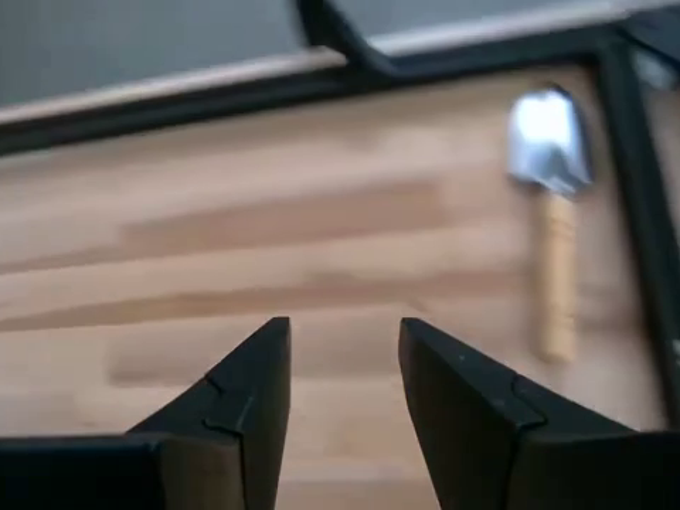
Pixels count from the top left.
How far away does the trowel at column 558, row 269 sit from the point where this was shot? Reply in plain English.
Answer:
In this image, the depth of the trowel at column 558, row 269 is roughly 26.7 cm.
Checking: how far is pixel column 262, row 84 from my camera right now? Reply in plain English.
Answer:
Measured from the camera, pixel column 262, row 84 is 31.7 cm away.
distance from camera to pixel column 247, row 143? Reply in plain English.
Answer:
Pixel column 247, row 143 has a depth from the camera of 32.3 cm.
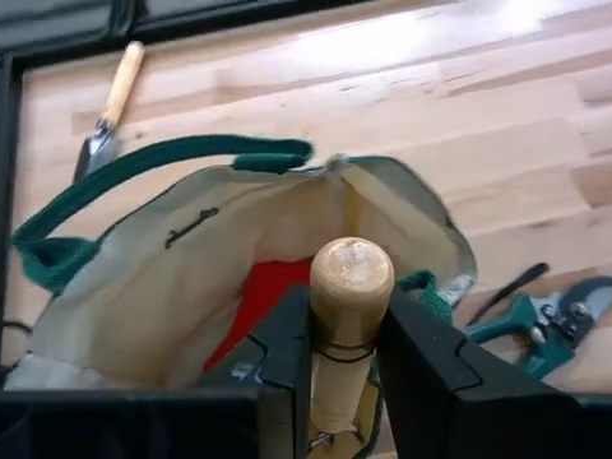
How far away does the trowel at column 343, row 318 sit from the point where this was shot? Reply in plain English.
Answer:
In this image, the depth of the trowel at column 343, row 318 is roughly 8.5 cm.
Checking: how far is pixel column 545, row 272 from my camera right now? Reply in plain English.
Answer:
Measured from the camera, pixel column 545, row 272 is 31.1 cm away.
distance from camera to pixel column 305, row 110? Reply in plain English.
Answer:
Pixel column 305, row 110 has a depth from the camera of 38.2 cm.
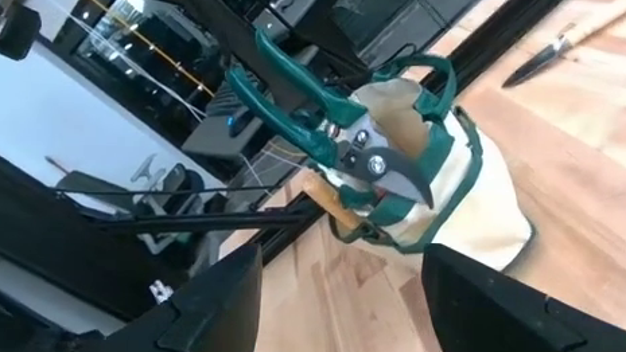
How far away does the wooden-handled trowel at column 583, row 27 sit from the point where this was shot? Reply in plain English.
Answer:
In this image, the depth of the wooden-handled trowel at column 583, row 27 is roughly 47.8 cm.
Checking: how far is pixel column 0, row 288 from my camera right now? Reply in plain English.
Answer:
Measured from the camera, pixel column 0, row 288 is 242.8 cm away.
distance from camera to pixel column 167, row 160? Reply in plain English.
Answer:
Pixel column 167, row 160 has a depth from the camera of 344.9 cm.
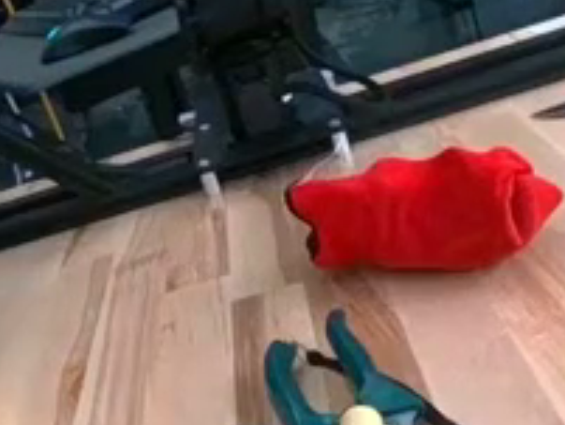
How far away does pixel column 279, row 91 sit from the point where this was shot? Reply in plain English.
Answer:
In this image, the depth of pixel column 279, row 91 is roughly 73.7 cm.
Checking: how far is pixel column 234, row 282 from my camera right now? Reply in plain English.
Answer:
Measured from the camera, pixel column 234, row 282 is 56.5 cm away.
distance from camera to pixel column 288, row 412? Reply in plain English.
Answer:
Pixel column 288, row 412 has a depth from the camera of 39.7 cm.
